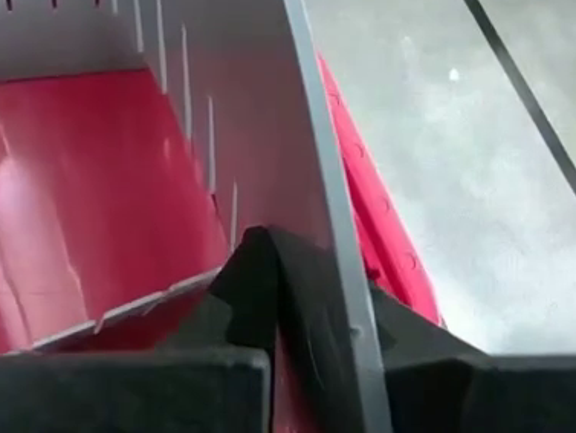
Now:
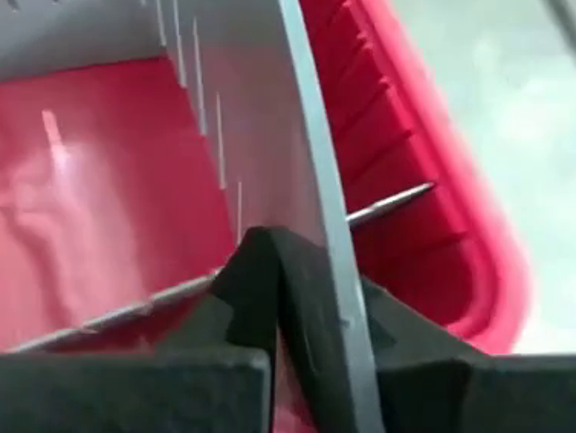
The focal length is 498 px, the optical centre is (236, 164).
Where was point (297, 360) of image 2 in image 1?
on the gripper
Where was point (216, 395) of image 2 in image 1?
on the gripper
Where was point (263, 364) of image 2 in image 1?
on the gripper
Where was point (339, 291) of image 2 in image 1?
on the gripper
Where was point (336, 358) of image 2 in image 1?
on the gripper
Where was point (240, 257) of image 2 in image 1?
on the gripper
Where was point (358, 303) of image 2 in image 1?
on the gripper
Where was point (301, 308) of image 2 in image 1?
on the gripper
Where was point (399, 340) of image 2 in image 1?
on the gripper
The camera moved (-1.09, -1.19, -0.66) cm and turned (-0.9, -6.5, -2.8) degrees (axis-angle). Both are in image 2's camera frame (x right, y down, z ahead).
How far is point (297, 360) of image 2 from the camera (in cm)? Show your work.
Match in image 1: it moves with the camera, so can't triangulate
Depth by eye ~ 8.6 cm
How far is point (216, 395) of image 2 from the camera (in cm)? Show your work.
Match in image 1: it moves with the camera, so can't triangulate
Depth by eye ~ 3.6 cm
